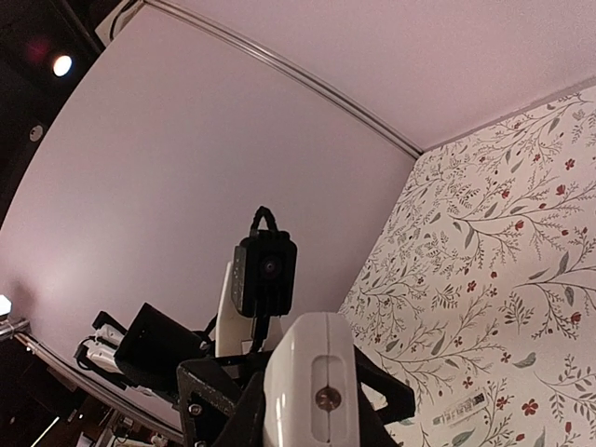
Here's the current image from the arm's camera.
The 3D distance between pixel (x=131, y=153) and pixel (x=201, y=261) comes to 0.330 m.
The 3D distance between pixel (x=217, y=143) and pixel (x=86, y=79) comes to 0.452 m.
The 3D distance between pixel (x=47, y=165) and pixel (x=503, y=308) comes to 1.024 m.
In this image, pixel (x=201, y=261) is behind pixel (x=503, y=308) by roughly 0.437 m.
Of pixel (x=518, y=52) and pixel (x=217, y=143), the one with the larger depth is pixel (x=217, y=143).
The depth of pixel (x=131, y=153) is 0.721 m.
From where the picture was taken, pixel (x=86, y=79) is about 0.697 m away.
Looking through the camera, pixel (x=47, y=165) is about 0.668 m away.
